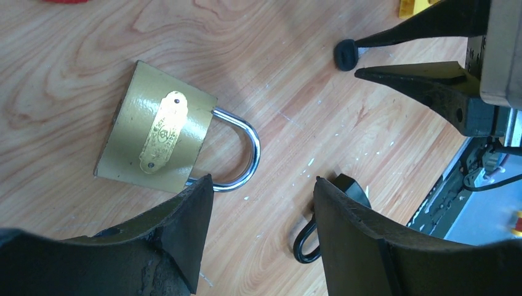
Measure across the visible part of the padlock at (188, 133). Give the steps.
Real size ≈ 6.5 cm
Edges: (164, 190), (206, 93)
Size in the image = sqrt((206 - 164)^2 + (190 - 93)^2) = 106 px
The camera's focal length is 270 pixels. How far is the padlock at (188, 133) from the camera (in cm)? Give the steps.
Distance = focal length * real size / size in the image = 270 * 6.5 / 106 = 16.6 cm
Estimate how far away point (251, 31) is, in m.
0.186
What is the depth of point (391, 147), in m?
0.312
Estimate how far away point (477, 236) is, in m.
0.557
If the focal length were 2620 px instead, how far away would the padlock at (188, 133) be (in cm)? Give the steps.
Distance = focal length * real size / size in the image = 2620 * 6.5 / 106 = 160.7 cm
